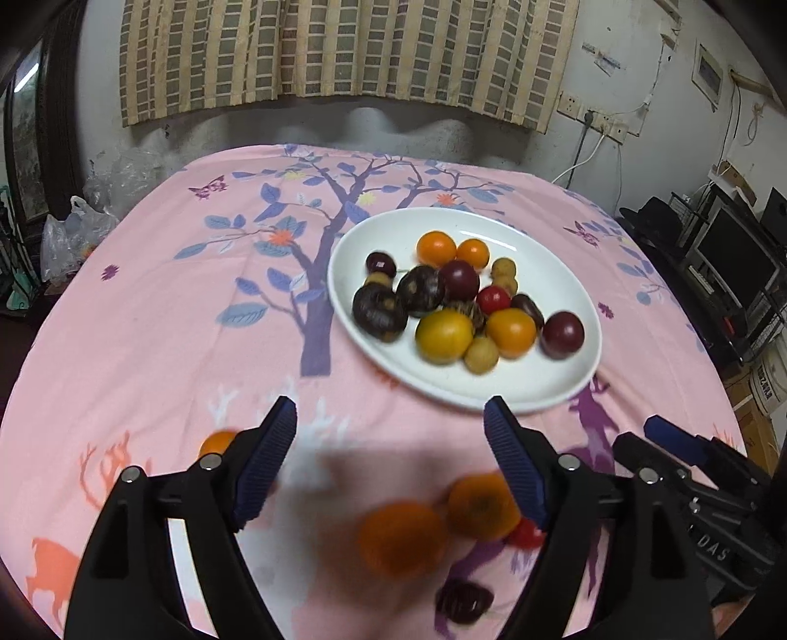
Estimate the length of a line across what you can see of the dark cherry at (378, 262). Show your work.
Physical size ≈ 2.7 cm
Opposite edges: (366, 259), (396, 267)
Size in pixels = √((396 - 366)² + (267 - 259)²) = 31 px
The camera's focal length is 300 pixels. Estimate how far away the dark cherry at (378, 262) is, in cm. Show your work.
Depth = focal length × physical size / size in pixels = 300 × 2.7 / 31 = 26.1 cm
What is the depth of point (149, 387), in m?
0.17
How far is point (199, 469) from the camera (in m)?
0.07
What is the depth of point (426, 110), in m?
0.77
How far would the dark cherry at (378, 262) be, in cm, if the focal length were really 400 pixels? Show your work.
Depth = focal length × physical size / size in pixels = 400 × 2.7 / 31 = 34.8 cm
